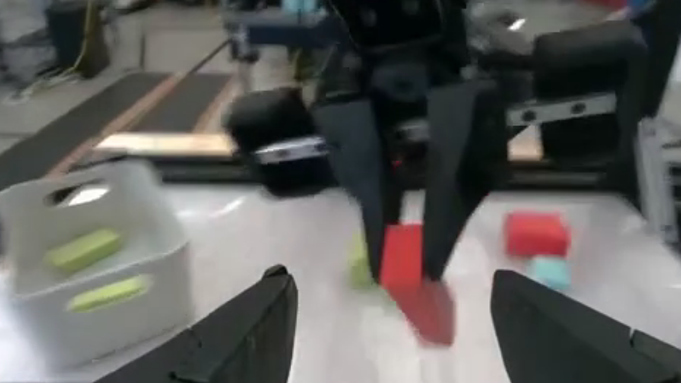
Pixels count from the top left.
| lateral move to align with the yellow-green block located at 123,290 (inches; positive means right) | -7.4 |
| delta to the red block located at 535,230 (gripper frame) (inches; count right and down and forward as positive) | +7.0, +5.3, +14.1 |
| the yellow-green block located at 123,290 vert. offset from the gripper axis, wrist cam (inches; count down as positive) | +5.0 |
